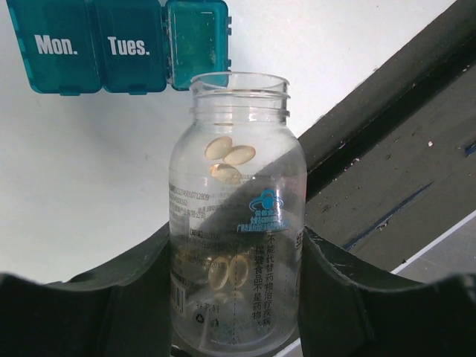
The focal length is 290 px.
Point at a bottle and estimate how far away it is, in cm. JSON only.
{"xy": [239, 174], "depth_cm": 8.8}
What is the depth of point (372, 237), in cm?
23.3
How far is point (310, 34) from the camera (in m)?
0.159
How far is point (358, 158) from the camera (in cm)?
20.2
